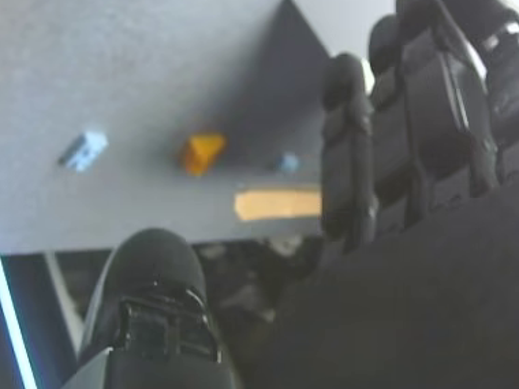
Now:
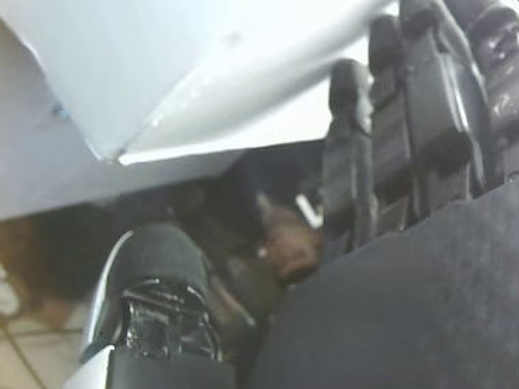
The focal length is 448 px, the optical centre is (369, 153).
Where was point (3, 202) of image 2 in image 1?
[209, 229]
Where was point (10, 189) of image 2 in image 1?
[219, 218]
